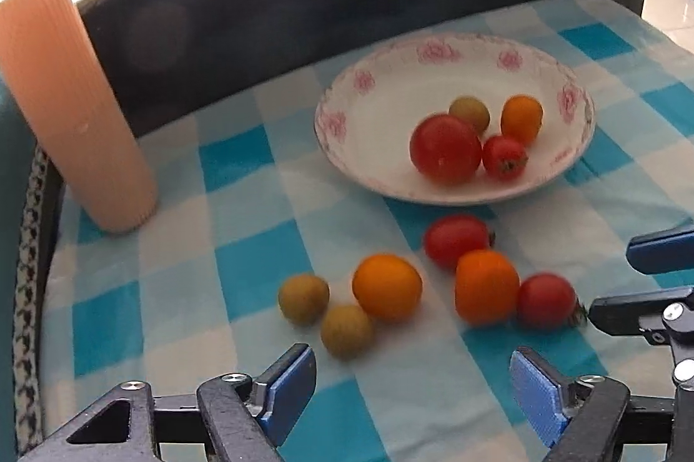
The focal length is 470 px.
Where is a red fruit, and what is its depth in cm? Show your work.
Pixel: (453, 236)
Edge pixels: (429, 257), (482, 221)
Span in the image = √((482 − 429)² + (257 − 221)²) = 64 px
Actual span ≈ 3.4 cm
Depth = focal length × actual span ÷ span in the image = 470 × 3.4 ÷ 64 = 25.0 cm
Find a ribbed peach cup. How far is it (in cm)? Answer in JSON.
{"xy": [40, 47], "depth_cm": 17.6}
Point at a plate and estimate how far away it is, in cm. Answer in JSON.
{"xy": [370, 112], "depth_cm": 33.0}
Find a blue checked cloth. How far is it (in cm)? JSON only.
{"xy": [172, 304], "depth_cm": 25.4}
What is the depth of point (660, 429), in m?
0.085
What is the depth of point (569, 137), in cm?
28.4
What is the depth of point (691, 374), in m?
0.111
